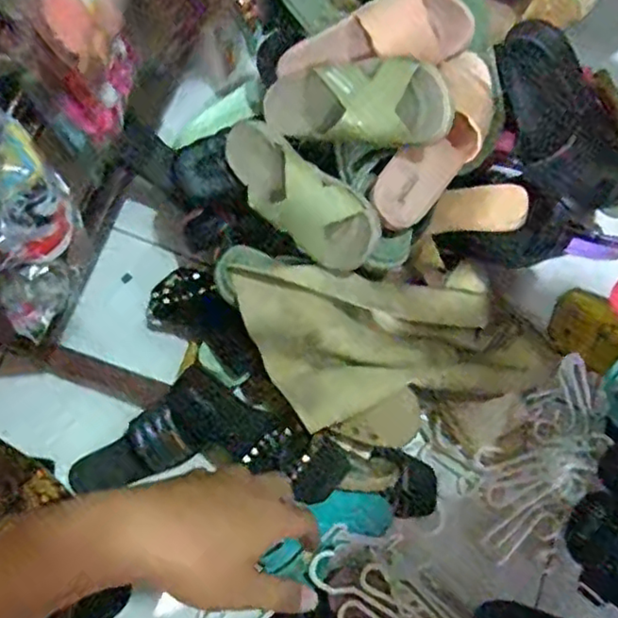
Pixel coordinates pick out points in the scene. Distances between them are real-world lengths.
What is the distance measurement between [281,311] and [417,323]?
0.173 metres

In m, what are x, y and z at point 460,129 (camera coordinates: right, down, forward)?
(0.162, -0.191, 0.685)

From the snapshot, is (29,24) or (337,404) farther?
(337,404)

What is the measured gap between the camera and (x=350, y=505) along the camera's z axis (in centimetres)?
77.1

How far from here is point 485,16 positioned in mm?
743

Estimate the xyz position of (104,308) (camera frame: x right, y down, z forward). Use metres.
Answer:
(-0.299, -0.001, 0.932)

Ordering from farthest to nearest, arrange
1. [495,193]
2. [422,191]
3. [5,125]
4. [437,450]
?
[437,450], [495,193], [422,191], [5,125]

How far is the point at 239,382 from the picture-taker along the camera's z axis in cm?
84.4

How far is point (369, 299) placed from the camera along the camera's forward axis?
2.501ft

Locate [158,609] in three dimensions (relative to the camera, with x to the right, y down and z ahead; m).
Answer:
(-0.198, 0.394, 0.834)

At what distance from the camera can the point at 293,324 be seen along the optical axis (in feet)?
2.333

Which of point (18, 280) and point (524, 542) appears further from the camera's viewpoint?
point (524, 542)

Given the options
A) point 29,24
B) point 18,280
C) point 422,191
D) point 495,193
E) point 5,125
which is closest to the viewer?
point 5,125

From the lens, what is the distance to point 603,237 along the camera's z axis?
3.078 feet

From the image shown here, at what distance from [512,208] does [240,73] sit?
420 millimetres

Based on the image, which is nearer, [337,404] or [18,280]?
[18,280]

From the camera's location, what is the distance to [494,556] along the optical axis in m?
0.859

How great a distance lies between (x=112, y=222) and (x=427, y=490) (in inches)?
23.37

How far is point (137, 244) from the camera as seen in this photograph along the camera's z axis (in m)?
0.938

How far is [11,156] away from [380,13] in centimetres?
41.4

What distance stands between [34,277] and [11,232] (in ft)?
0.320

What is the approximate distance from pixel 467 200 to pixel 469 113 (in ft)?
0.395

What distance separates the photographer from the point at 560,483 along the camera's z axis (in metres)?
0.859
